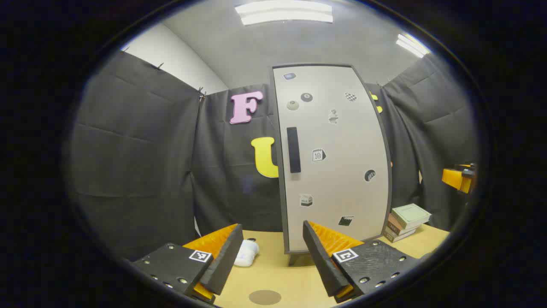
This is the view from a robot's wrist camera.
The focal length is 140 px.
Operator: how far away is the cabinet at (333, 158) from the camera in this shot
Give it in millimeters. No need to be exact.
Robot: Around 400 mm.
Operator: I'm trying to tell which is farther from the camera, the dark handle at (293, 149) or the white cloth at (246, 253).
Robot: The white cloth.
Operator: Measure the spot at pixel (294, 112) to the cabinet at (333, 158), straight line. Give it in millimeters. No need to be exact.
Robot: Around 224 mm.
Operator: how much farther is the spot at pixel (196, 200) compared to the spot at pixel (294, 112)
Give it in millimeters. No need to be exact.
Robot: Around 543 mm.
